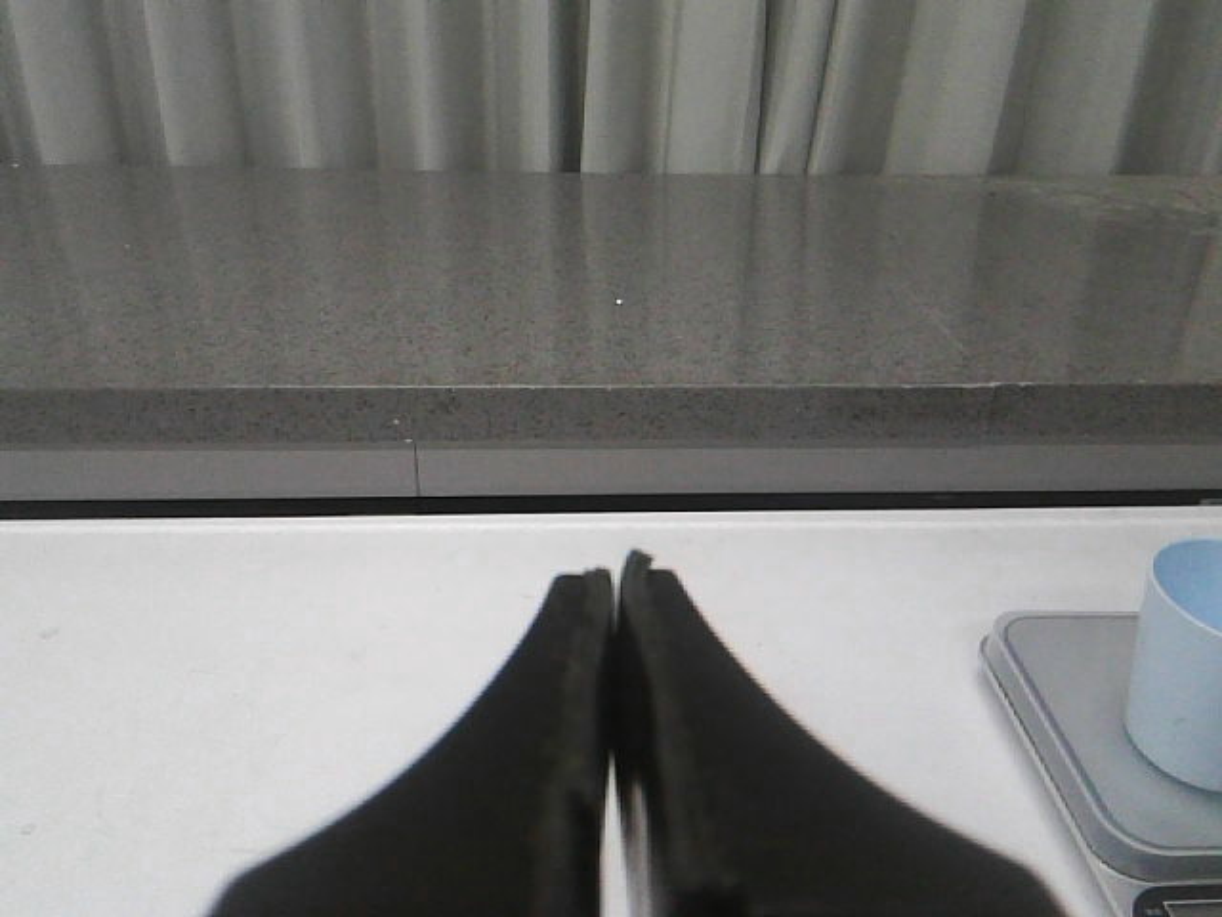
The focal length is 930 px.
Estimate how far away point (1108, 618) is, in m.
0.48
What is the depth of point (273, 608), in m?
0.54
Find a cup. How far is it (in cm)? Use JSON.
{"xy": [1173, 717], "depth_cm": 37.9}
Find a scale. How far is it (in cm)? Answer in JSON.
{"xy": [1148, 830], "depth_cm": 36.7}
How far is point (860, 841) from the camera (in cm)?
6.4
